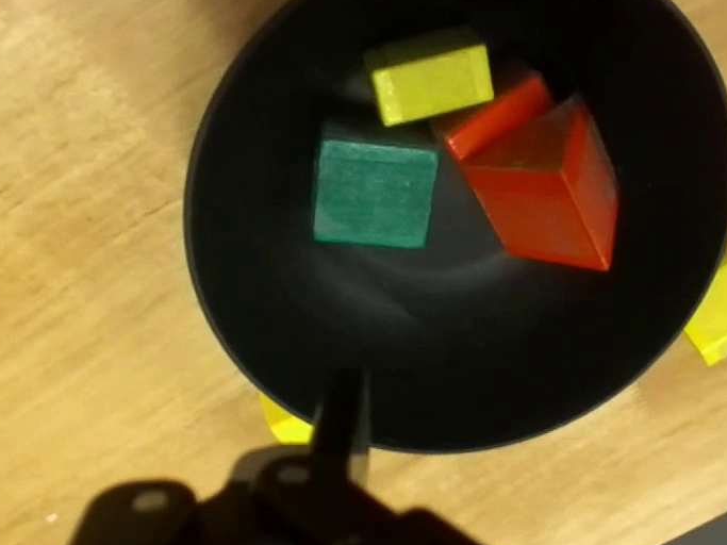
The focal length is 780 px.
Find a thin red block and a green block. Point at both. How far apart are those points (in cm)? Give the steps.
Thin red block: pixel (504, 117), depth ~ 25.7 cm
Green block: pixel (376, 197), depth ~ 26.5 cm
Difference across the image ~ 5.0 cm
Depth difference = 26.5 - 25.7 = 0.8 cm
Straight-line distance = sqrt(difference across the image**2 + depth difference**2) = sqrt(5.0**2 + 0.8**2) = 5.1 cm
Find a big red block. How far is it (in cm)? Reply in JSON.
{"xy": [545, 204], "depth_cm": 25.1}
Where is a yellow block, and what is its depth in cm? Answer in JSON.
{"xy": [434, 83], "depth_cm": 24.5}
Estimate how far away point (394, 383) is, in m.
0.295
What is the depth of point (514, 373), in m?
0.297
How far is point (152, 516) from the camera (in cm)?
10.1
